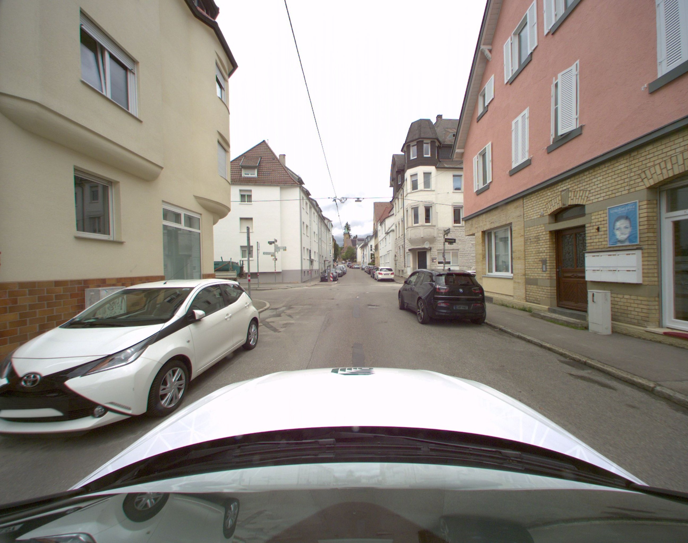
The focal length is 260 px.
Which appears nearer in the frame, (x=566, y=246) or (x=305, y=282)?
(x=566, y=246)

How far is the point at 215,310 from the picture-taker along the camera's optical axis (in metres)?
3.87

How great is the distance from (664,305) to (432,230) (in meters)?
20.0

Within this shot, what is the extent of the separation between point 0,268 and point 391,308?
940 centimetres

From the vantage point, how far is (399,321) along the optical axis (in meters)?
7.54

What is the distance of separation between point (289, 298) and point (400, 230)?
21.9 meters

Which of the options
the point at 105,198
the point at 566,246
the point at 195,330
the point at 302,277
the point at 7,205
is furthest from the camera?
the point at 302,277

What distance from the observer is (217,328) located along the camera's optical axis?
3868 millimetres

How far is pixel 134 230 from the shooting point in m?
6.64

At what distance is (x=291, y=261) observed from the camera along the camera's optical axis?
1043 inches

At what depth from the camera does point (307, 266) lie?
2997cm

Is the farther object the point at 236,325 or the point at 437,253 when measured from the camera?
the point at 437,253

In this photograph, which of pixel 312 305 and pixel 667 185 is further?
pixel 312 305

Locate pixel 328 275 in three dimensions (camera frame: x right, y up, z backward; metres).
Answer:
(-2.04, -0.50, -25.71)

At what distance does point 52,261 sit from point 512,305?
12375mm

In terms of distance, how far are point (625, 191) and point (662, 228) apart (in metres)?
1.91

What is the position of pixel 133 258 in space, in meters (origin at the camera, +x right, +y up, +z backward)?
(-5.49, 0.28, -6.57)

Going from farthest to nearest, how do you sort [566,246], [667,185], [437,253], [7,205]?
[437,253] → [566,246] → [667,185] → [7,205]

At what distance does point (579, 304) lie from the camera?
22.5ft

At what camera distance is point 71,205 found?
518 cm

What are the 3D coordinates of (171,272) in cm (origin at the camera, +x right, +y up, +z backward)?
(-592, -8, -857)

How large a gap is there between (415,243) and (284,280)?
13716 mm

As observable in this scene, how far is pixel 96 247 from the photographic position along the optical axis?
5663mm
